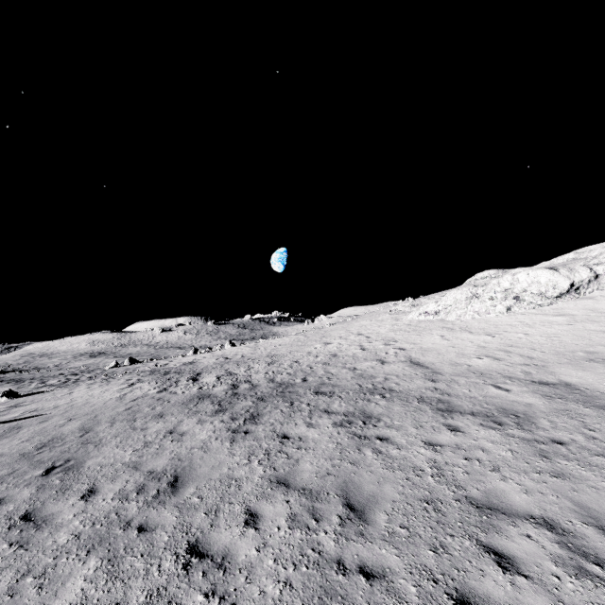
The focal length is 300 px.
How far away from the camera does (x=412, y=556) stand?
4.65 m

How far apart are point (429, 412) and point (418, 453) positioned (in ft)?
7.91

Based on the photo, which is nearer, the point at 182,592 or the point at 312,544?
the point at 182,592

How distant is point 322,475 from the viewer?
22.5 feet

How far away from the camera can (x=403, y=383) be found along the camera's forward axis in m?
12.6

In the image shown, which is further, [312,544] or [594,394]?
[594,394]

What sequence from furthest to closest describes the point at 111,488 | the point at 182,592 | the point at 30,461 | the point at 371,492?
the point at 30,461
the point at 111,488
the point at 371,492
the point at 182,592

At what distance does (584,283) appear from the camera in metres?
18.9

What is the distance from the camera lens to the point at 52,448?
9758mm

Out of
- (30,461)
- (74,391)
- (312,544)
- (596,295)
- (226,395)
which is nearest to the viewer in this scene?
(312,544)

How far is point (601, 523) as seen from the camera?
493cm

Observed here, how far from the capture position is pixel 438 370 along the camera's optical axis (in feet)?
45.2

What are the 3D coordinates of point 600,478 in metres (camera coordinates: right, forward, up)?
(5.80, 5.88, -3.43)

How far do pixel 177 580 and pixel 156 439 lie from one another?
595cm

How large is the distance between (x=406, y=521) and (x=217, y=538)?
334 cm

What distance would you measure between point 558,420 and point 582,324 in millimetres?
10708

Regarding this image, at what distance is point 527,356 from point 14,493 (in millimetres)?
17926

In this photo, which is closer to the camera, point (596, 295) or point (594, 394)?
point (594, 394)

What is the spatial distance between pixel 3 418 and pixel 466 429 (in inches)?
798

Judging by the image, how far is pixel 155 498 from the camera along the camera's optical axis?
6531 mm

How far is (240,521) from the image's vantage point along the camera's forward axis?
5668 mm

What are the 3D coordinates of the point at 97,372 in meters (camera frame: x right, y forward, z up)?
(-26.49, 39.16, -9.12)

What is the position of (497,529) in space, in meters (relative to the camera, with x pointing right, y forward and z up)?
(3.25, 5.04, -3.79)
